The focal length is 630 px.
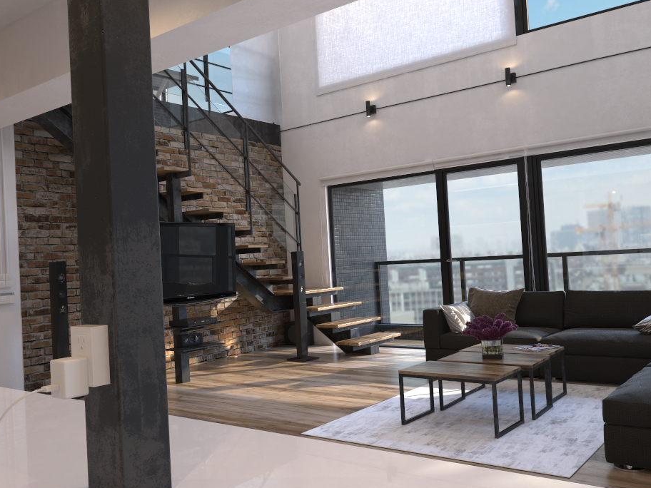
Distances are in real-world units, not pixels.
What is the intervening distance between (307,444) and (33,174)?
525cm

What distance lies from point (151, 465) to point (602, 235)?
596 cm

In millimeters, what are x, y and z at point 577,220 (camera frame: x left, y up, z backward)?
(-2503, 230, -6336)

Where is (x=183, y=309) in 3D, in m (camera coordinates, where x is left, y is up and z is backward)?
(1.35, -0.63, -6.02)

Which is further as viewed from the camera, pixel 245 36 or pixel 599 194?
pixel 599 194

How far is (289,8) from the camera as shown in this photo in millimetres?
2829

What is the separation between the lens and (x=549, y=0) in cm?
646

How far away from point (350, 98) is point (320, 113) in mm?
489

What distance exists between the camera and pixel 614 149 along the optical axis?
20.0 feet

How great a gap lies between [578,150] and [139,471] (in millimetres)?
6092

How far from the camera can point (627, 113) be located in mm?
5979

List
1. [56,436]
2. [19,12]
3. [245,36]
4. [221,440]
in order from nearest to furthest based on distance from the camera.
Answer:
[221,440] < [56,436] < [245,36] < [19,12]

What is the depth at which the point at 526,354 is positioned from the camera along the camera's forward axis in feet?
14.7

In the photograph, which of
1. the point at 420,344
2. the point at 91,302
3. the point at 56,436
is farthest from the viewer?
the point at 420,344

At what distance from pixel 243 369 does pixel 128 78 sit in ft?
18.8

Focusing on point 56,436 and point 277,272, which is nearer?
point 56,436

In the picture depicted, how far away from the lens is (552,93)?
6387 mm

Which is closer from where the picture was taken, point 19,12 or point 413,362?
point 19,12

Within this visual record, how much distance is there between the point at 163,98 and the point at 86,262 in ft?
16.5

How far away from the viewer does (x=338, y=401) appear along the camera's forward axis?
4867 mm

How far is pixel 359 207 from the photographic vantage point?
25.9ft

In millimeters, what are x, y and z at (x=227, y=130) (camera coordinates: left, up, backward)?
(997, 1156, -6403)

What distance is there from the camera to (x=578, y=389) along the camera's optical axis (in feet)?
15.9
